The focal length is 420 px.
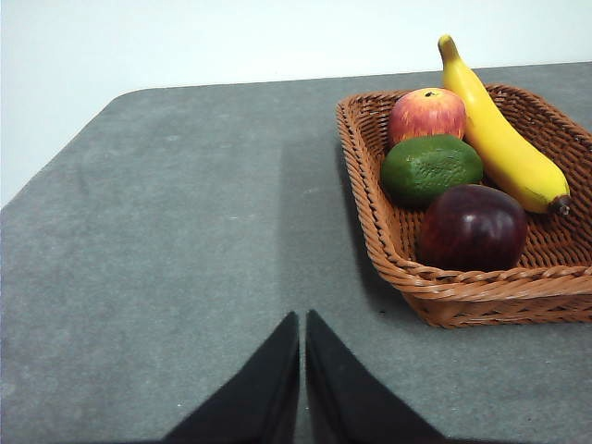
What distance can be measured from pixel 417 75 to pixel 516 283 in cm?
55.8

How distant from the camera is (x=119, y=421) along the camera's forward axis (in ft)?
0.725

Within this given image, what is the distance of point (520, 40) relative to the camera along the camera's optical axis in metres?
0.681

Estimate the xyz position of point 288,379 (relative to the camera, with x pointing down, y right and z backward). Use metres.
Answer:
(0.035, -0.003, -0.094)

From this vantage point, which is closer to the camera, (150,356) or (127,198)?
(150,356)

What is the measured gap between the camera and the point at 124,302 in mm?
291

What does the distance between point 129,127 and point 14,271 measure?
288mm

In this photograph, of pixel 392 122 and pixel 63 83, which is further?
pixel 63 83

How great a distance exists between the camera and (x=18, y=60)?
25.55 inches

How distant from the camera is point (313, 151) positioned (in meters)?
0.473

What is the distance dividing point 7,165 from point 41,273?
0.544 m

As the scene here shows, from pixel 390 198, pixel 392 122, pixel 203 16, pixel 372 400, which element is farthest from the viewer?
pixel 203 16

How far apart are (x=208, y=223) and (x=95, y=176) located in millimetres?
165

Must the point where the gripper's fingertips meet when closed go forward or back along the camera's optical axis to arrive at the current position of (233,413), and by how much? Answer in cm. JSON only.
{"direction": "back", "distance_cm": 5.0}

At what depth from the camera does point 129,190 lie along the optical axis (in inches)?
16.49

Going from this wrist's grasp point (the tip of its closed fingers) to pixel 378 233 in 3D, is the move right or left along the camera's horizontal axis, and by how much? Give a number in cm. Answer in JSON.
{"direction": "right", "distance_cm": 4.3}

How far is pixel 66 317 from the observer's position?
0.924 feet

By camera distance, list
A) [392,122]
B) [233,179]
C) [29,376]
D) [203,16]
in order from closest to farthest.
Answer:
[29,376], [392,122], [233,179], [203,16]

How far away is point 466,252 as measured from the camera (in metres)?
0.252

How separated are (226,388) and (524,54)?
0.784 metres

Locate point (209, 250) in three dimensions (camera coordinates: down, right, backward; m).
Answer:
(0.022, -0.075, -0.335)

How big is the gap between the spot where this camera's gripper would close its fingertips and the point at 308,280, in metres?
0.178

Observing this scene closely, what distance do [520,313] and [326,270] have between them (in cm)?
12.7

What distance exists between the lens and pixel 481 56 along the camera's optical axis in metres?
0.692

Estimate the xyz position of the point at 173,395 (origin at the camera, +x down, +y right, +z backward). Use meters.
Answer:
(0.095, -0.071, -0.232)

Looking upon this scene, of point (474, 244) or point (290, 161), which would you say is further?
point (290, 161)

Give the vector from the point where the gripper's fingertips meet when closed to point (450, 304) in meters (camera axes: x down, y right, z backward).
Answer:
(0.015, 0.080, -0.108)
